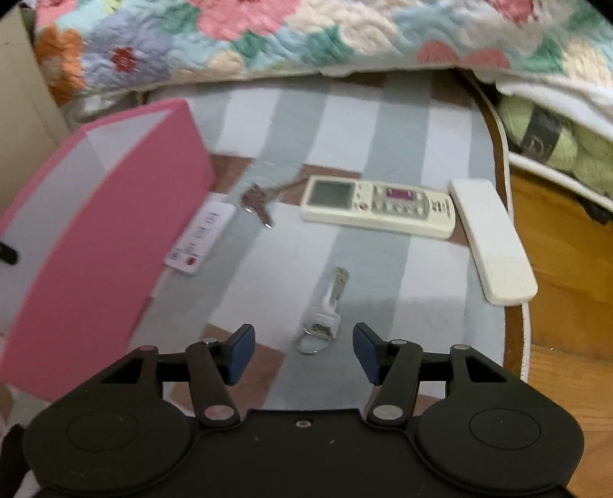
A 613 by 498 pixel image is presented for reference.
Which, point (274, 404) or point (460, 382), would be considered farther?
point (274, 404)

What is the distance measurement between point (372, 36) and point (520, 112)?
0.618ft

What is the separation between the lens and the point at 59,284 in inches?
5.20

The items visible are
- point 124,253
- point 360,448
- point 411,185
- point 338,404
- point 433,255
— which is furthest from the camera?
point 411,185

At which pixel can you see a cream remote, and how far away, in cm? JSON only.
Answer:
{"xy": [377, 204], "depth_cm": 23.7}

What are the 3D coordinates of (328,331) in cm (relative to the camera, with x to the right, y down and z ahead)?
(1.8, 4.5, 19.3)

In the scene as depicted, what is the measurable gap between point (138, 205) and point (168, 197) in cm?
3.9

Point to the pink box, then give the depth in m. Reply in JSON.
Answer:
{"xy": [114, 238], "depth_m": 0.178}

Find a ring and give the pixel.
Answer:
[323,352]

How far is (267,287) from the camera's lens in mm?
221

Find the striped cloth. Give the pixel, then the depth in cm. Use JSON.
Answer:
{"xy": [383, 268], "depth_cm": 21.8}

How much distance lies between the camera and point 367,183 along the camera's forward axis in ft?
0.831

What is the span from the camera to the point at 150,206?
0.211 m

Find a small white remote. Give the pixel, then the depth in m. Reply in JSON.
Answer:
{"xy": [201, 239], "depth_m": 0.252}

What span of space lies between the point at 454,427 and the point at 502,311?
0.594 feet

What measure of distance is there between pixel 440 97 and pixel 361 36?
5.35 inches

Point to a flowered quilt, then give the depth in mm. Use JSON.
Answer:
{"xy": [306, 34], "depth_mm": 232}

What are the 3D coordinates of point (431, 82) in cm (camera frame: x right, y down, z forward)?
(16.7, -23.8, 28.8)

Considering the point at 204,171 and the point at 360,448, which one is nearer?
the point at 360,448

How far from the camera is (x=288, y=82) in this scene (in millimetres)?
319

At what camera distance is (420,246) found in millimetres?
226

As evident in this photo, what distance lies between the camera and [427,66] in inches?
8.87

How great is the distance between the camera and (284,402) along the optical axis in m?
0.169
